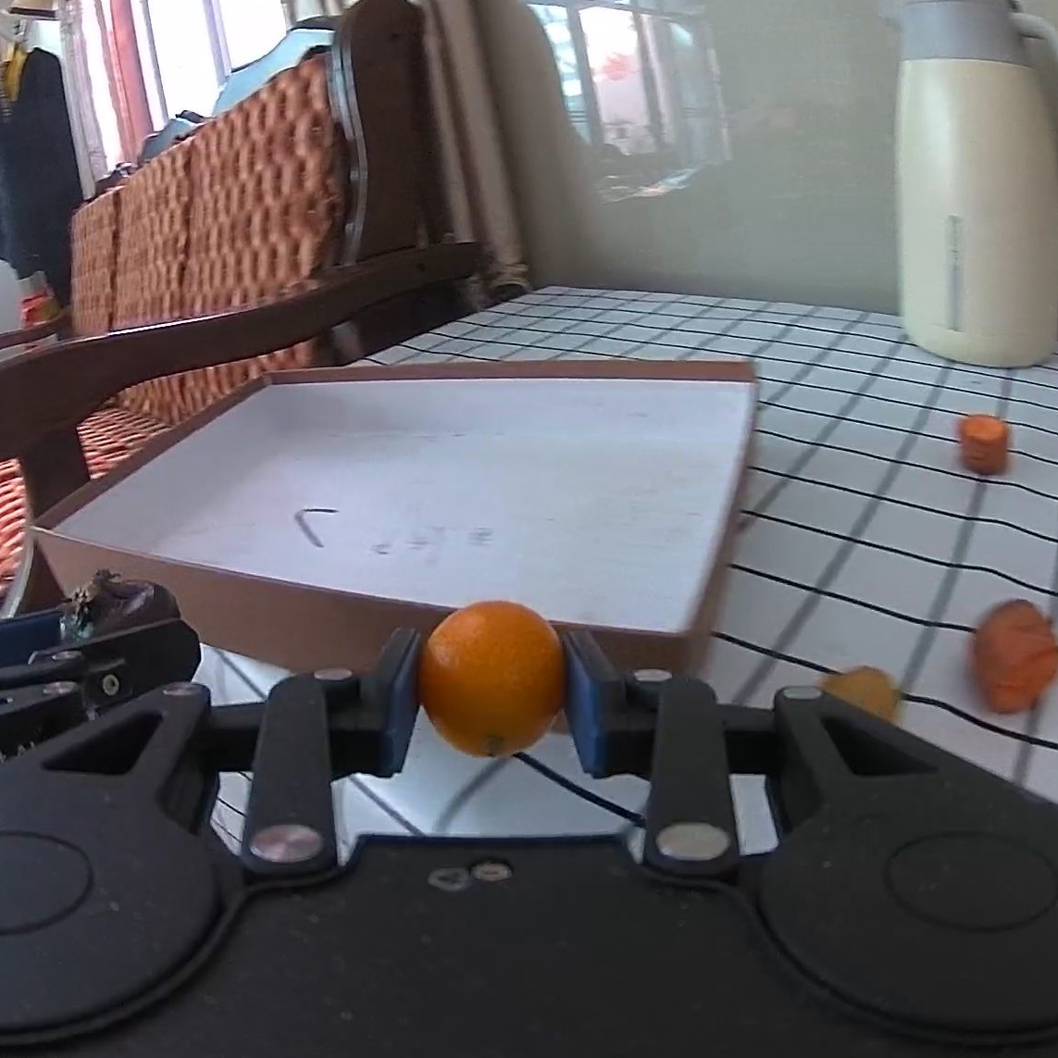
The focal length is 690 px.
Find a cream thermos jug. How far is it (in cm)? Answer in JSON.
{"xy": [979, 207], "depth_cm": 34.5}
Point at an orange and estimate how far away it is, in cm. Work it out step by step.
Position in the image: (491, 684)
Opposite edges: (491, 602), (491, 756)
Size in pixels = 756 - 602 = 154 px
Actual size: about 2.9 cm
Distance = focal length * actual size / size in pixels = 690 * 2.9 / 154 = 13.0 cm
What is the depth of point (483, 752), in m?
0.12
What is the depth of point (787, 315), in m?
0.55
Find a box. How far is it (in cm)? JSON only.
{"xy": [331, 508], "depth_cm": 36.4}
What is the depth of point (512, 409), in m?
0.40
